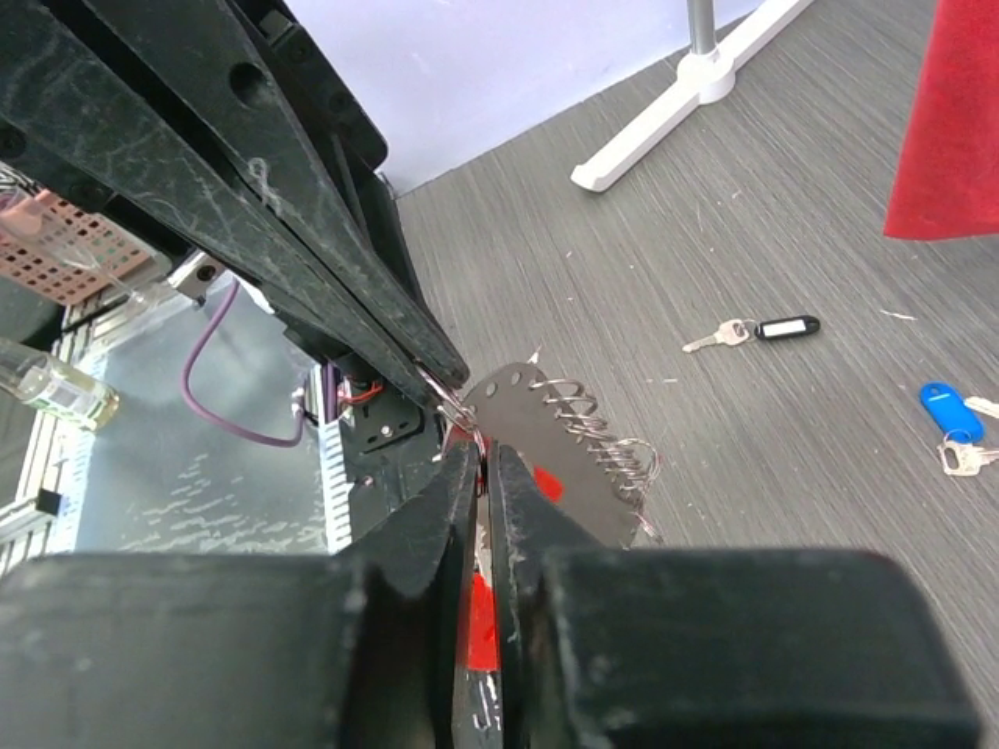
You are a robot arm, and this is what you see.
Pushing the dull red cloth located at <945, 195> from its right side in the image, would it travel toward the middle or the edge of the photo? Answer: the middle
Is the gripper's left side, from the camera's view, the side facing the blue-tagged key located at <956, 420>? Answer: no
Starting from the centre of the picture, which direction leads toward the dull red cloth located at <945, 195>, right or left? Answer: right
